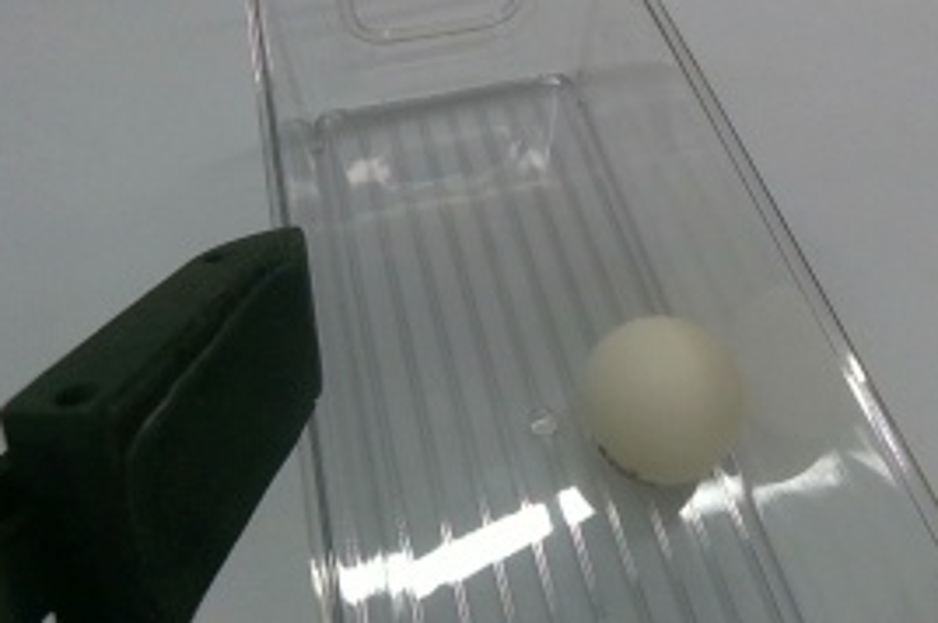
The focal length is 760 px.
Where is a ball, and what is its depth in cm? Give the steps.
Location: (659, 400)
Opposite edges: (663, 316), (663, 484)
Size in pixels = 484 - 316 = 168 px
Real size ≈ 3.9 cm
Distance from the camera = focal length * real size / size in pixels = 760 * 3.9 / 168 = 17.6 cm
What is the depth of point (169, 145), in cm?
24.9
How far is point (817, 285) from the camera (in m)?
0.23
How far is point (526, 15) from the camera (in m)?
0.30
